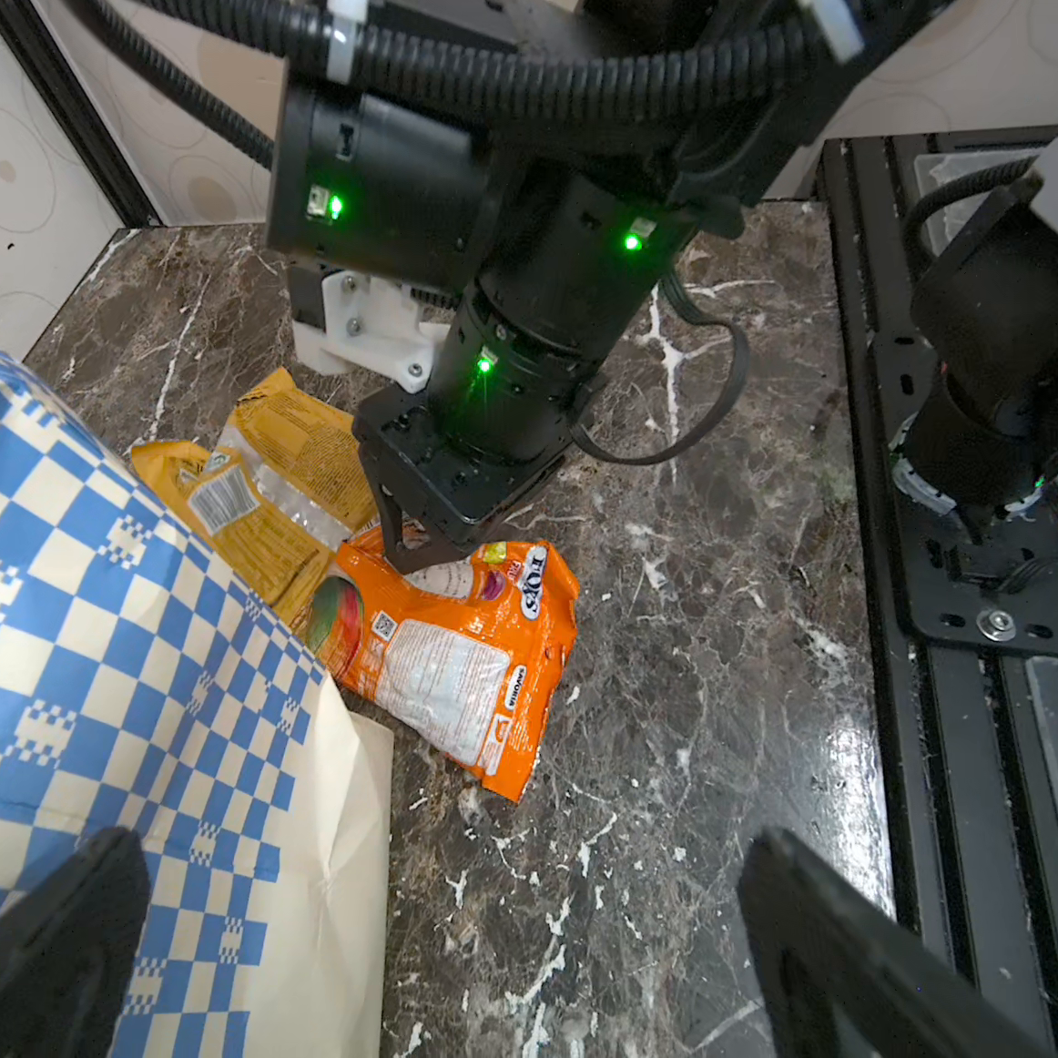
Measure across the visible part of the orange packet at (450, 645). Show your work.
Real size ≈ 13.7 cm
Edges: (313, 602), (558, 680)
Size in pixels = √((558 − 313)² + (680 − 602)²) = 257 px
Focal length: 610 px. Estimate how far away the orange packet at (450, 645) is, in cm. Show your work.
Depth = focal length × real size ÷ size in pixels = 610 × 13.7 ÷ 257 = 32.5 cm
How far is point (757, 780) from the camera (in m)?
0.293
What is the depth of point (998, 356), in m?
0.247
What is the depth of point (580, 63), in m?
0.135
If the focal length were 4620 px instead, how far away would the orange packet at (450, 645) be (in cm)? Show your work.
Depth = focal length × real size ÷ size in pixels = 4620 × 13.7 ÷ 257 = 246.3 cm
